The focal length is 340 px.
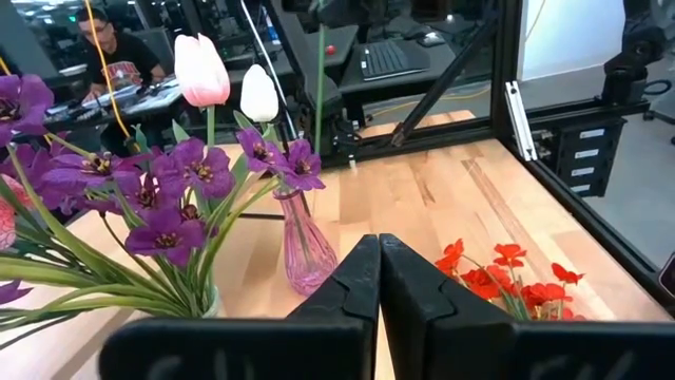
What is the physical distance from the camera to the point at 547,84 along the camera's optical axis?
289.4 cm

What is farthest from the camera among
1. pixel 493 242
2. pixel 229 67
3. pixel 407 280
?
pixel 229 67

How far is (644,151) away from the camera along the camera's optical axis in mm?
1923

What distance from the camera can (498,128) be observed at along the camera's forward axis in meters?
0.676

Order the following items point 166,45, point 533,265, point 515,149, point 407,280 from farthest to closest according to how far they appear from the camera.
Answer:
1. point 166,45
2. point 515,149
3. point 533,265
4. point 407,280

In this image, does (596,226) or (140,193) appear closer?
(140,193)

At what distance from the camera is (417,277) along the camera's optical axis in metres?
0.074

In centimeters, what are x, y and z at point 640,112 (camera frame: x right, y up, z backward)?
(59.0, 16.0, -66.4)

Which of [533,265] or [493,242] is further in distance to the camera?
[493,242]

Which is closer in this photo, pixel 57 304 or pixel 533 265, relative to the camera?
pixel 57 304

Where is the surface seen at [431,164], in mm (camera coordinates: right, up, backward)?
(177, 57, -662)

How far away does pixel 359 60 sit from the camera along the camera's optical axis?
3.660 feet

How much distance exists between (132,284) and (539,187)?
558 millimetres

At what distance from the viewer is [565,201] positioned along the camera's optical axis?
1.633ft

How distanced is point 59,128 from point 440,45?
188.9cm

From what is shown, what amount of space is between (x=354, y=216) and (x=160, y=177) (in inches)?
16.12

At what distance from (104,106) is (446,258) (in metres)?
2.050

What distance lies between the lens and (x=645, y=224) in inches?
57.90

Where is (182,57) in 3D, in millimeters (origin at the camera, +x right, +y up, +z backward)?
(-100, 87, -216)

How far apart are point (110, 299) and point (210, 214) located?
7.0 centimetres

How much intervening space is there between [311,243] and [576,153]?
60.7 centimetres

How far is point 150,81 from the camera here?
88.52 inches

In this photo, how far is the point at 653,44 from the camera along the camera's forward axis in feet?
1.993
